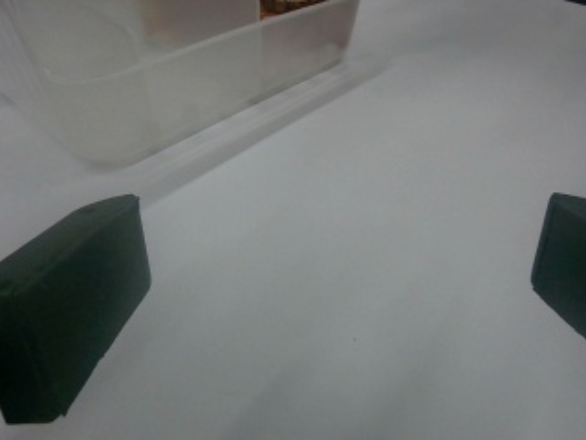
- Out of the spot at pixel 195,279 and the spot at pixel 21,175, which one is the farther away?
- The spot at pixel 21,175.
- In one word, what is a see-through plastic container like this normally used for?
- Storage
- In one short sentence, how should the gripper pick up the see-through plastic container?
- Grip it gently by the wall and keep it level so nothing spills.
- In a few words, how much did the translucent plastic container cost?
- Can't tell from a photo.
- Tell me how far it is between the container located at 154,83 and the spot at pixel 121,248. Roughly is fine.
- ~14 cm.
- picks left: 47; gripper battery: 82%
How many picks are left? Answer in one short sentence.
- There are 47 picks left.
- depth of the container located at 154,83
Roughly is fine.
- ~19 cm.
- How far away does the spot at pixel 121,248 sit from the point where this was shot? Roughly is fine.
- ~8 cm.
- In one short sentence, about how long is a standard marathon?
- A standard marathon is about 42.2 kilometres long.
